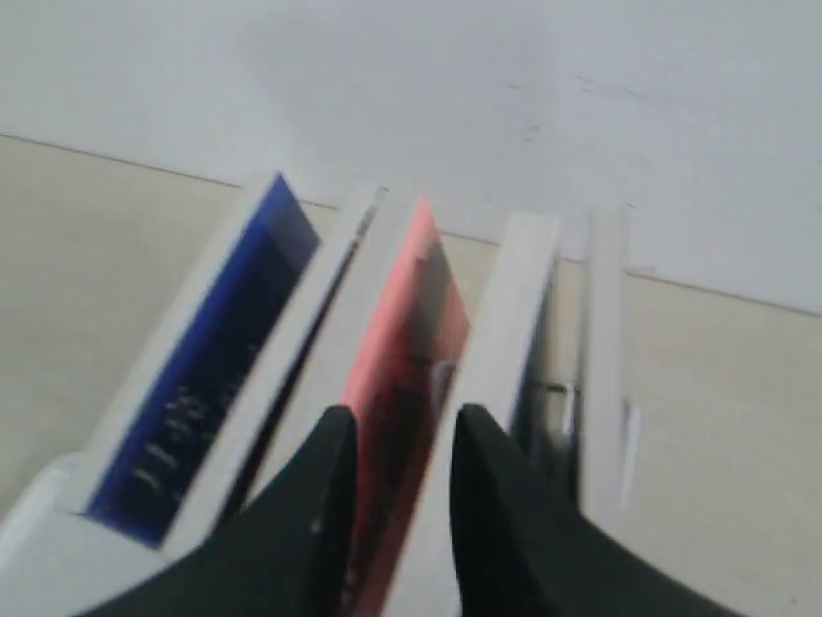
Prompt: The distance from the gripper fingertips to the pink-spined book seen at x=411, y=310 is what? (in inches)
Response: 5.1 inches

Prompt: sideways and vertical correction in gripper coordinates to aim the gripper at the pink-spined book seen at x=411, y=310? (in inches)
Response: right by 0.1 inches, then down by 1.0 inches

